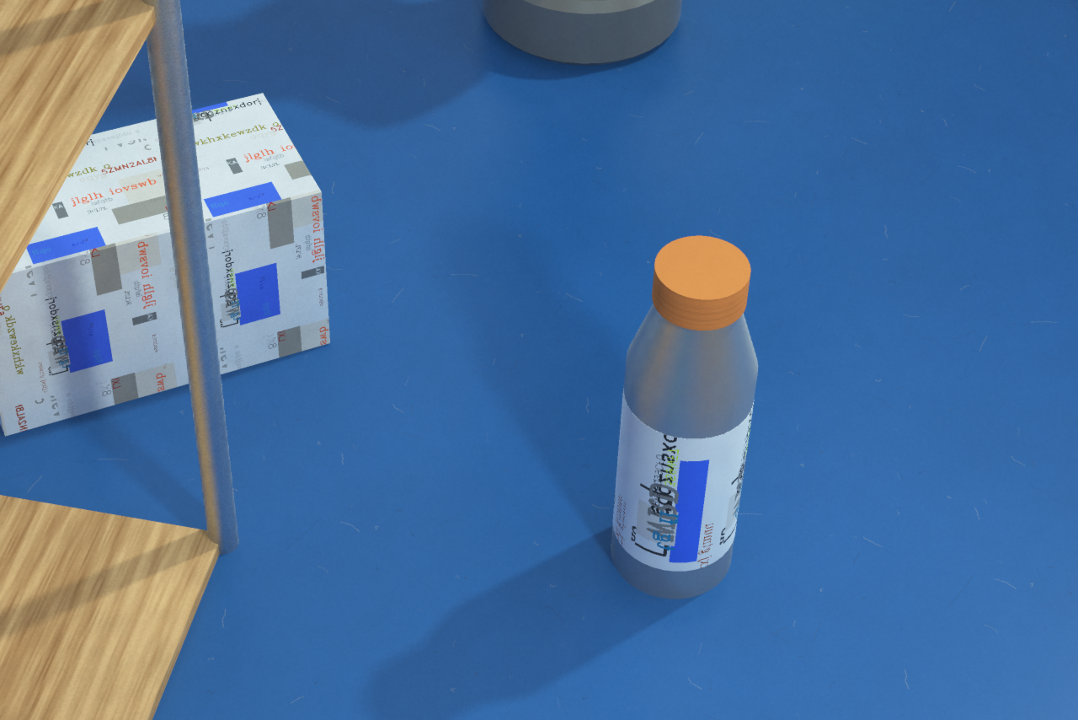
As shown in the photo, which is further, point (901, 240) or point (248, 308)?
point (901, 240)

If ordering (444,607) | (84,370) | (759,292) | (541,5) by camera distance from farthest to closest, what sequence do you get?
(541,5) > (759,292) > (84,370) > (444,607)

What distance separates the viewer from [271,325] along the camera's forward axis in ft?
2.61

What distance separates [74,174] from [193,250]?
14.5 centimetres

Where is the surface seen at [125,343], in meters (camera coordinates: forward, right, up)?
(0.769, -0.153, 0.006)

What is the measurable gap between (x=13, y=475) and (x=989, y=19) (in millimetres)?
506

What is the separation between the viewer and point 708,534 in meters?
0.71

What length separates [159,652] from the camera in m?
0.70

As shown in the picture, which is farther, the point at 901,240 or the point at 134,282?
the point at 901,240

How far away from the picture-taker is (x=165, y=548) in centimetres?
73.1

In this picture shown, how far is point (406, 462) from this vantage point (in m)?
0.77

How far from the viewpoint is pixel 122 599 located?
2.343ft

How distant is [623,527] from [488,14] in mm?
332

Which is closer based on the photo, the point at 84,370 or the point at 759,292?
the point at 84,370

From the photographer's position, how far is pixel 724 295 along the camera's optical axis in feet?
2.10

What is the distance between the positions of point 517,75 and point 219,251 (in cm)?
23.2

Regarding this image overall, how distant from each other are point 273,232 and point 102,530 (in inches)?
4.89

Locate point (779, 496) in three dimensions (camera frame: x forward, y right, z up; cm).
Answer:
(76.4, 8.8, -5.0)

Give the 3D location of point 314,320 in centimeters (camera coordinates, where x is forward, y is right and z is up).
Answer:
(80.3, -8.6, 1.5)

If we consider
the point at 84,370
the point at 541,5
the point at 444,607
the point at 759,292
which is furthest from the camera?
the point at 541,5

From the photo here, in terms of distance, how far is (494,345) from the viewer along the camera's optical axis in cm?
81.7

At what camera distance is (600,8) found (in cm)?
92.7

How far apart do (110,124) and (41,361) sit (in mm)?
185
